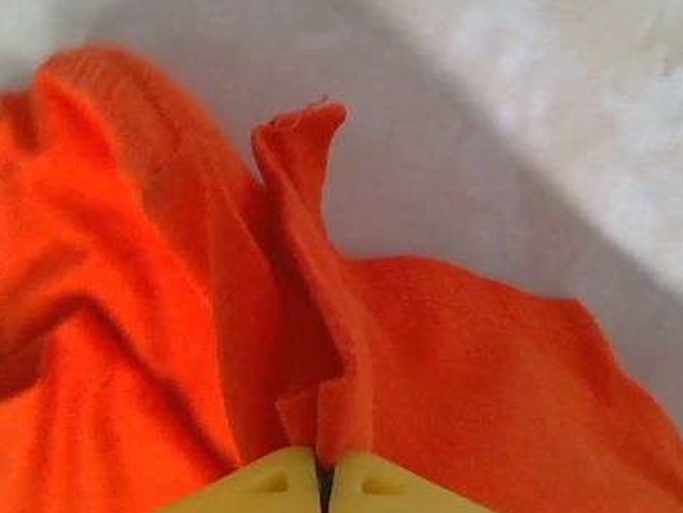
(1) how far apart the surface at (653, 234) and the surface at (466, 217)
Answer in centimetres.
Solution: About 7 centimetres apart.
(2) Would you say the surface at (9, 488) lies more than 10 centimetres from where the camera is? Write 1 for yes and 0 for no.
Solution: 1
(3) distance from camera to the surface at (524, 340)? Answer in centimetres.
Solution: Estimated at 21 centimetres.
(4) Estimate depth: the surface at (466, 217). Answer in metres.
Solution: 0.22 metres from the camera.
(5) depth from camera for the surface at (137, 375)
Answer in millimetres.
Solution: Around 196 millimetres.
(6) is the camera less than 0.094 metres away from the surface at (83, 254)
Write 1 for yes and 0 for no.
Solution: 0
